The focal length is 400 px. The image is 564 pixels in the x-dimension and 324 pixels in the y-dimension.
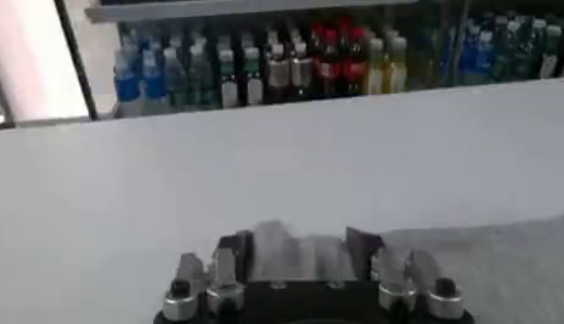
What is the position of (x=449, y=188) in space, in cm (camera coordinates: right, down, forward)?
(11.1, 1.8, 26.9)

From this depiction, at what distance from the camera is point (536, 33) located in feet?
3.885

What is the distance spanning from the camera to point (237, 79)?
1170mm

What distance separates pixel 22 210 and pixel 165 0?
2.862ft

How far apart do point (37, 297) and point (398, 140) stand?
0.856 ft

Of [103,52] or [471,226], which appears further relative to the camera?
[103,52]

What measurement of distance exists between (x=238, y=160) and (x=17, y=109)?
6.203 ft

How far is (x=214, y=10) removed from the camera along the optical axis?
1019 millimetres

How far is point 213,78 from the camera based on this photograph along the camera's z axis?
1.147 m

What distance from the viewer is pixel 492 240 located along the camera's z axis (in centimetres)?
23.1

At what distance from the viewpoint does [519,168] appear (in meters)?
0.286

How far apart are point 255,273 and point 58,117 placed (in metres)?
1.927

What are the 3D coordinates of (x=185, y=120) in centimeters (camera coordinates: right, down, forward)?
(-8.6, -3.7, 35.4)

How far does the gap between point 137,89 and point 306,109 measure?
2.929ft

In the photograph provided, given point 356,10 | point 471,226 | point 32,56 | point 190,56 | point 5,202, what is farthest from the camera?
point 32,56

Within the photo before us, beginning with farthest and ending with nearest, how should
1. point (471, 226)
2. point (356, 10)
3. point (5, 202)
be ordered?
1. point (356, 10)
2. point (5, 202)
3. point (471, 226)

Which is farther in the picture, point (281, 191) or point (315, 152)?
point (315, 152)

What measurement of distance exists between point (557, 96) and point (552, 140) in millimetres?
88

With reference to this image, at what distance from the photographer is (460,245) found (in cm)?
22.8

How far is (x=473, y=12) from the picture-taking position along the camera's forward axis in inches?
50.47

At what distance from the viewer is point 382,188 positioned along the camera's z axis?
10.65 inches

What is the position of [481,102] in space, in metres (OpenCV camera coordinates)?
(0.183, -0.055, 0.366)

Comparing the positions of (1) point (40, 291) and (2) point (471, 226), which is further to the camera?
(2) point (471, 226)
